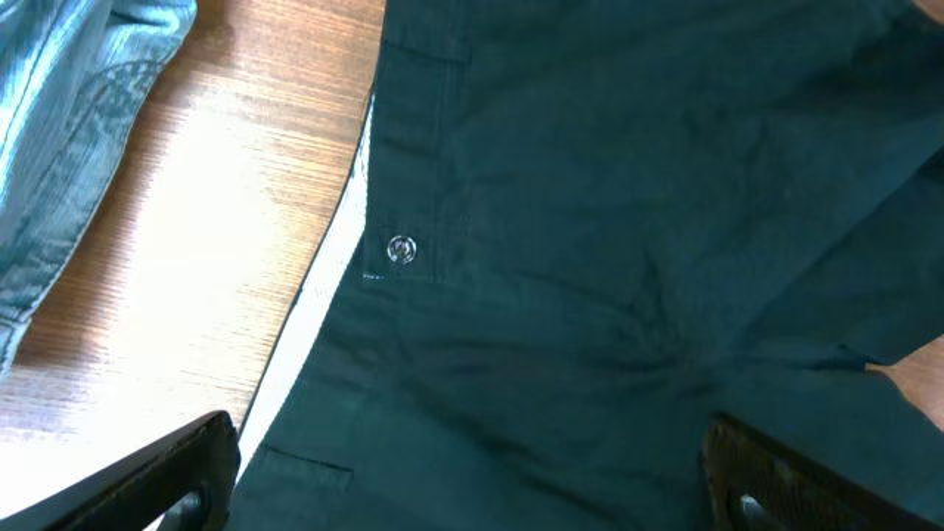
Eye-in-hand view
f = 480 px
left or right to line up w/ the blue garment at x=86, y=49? left
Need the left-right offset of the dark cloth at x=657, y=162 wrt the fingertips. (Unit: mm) 112 mm to the right
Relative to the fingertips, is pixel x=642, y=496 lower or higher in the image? lower
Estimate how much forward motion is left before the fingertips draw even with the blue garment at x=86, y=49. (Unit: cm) 14.9 cm
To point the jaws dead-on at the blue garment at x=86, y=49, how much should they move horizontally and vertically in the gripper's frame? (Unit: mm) 163 mm to the left, 67 mm up
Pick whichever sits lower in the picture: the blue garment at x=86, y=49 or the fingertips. the fingertips
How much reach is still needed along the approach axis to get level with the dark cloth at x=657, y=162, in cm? 21.7 cm
